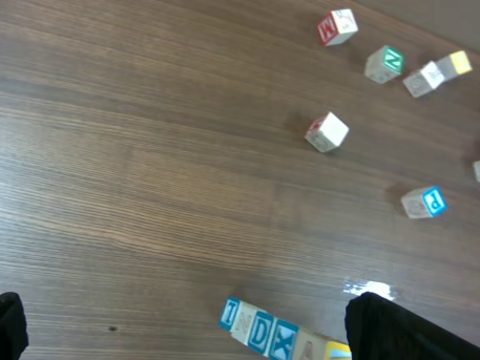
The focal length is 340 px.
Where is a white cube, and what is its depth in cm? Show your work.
Pixel: (328, 131)
Edges: (315, 146), (339, 120)
Size in pixels = √((339 - 315)² + (146 - 120)²) = 35 px
True size ≈ 3.9 cm
Distance = focal length · true size / size in pixels = 340 · 3.9 / 35 = 37.9 cm
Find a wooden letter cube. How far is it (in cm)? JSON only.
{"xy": [336, 27], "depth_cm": 40.8}
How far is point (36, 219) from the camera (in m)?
0.31
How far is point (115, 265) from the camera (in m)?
0.32
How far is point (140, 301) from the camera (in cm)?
32.2
